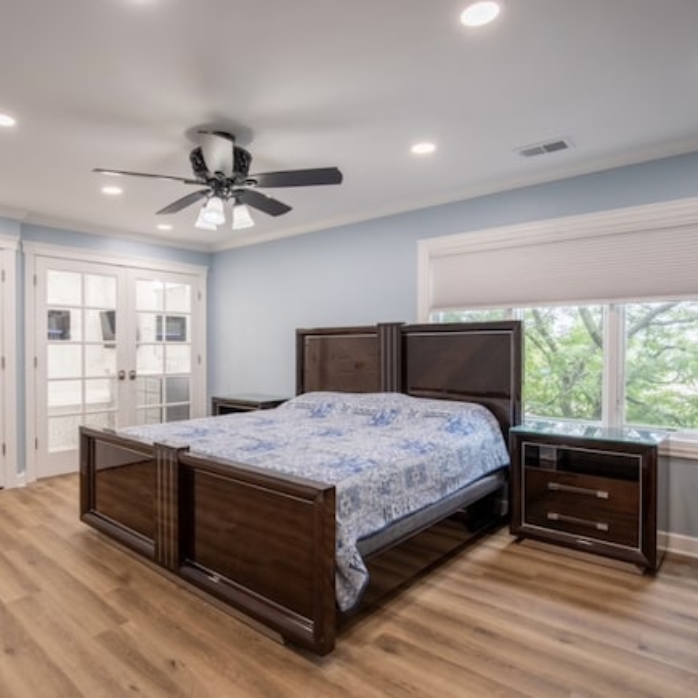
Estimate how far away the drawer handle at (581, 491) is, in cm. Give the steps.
Edges: (547, 486), (608, 496)
True size ~ 37.3 cm
Apparent size = sqrt((608 - 547)**2 + (496 - 486)**2) = 62 px
Focal length ~ 510 px
Distance = focal length * true size / apparent size = 510 * 37.3 / 62 = 306.8 cm
